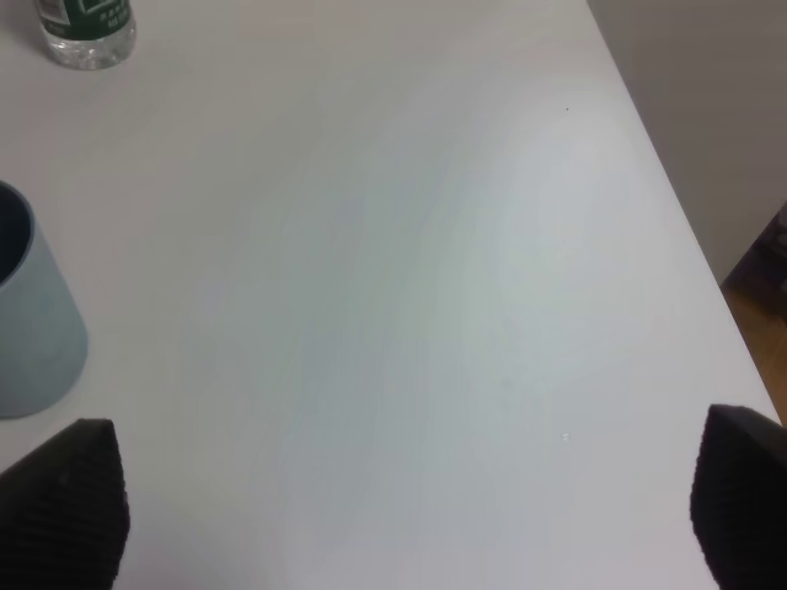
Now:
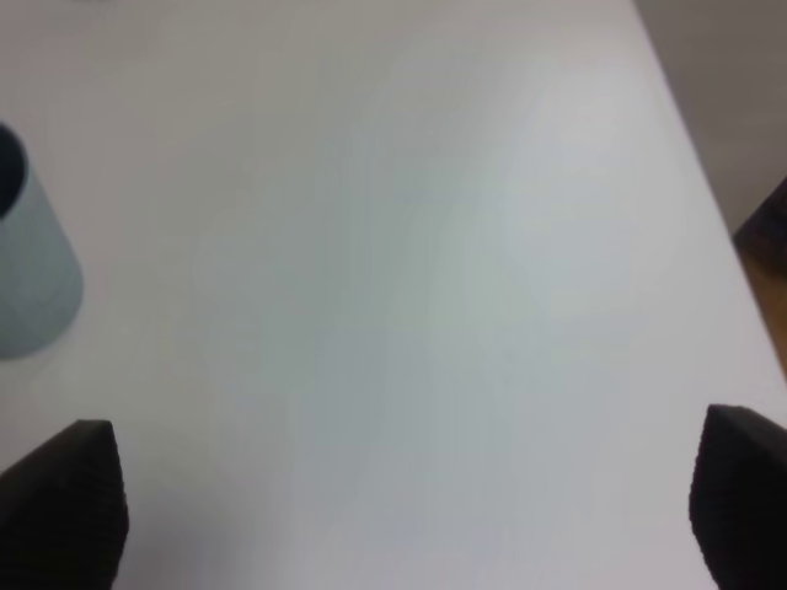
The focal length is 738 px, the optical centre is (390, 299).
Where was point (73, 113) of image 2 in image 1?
[75, 184]
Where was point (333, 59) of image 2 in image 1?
[321, 123]
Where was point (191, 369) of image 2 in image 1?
[193, 418]
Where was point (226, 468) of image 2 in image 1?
[230, 513]
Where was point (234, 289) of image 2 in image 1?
[233, 340]
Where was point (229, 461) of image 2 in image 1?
[233, 505]
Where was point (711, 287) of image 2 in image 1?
[695, 315]
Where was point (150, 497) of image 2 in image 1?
[156, 544]
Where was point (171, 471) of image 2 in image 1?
[176, 518]
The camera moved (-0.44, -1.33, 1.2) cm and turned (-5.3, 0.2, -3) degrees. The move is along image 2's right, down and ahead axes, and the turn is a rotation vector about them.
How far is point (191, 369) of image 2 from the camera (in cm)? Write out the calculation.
Match in image 1: (193, 418)
Lens distortion: small
Without the rotation = (193, 418) rotated by (5.3, -0.2, 3) degrees = (188, 339)
Shift in y = 339 - 369 = -30 px
Pixels from centre = 339 - 299 = 40 px
Depth = (focal length × move down - pixels from centre × move ahead) / shift = (738 × (-1.33) - 40 × 1.2) / (-30) = (-981.54 - 48) / (-30) = -1029.54 / (-30) = 34.3 cm
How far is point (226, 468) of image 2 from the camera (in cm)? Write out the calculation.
Match in image 1: (230, 513)
Lens distortion: small
Without the rotation = (230, 513) rotated by (5.3, -0.2, 3) degrees = (222, 432)
Shift in y = 432 - 468 = -36 px
Pixels from centre = 432 - 299 = 133 px
Depth = (focal length × move down - pixels from centre × move ahead) / shift = (738 × (-1.33) - 133 × 1.2) / (-36) = (-981.54 - 159.6) / (-36) = -1141.14 / (-36) = 31.7 cm
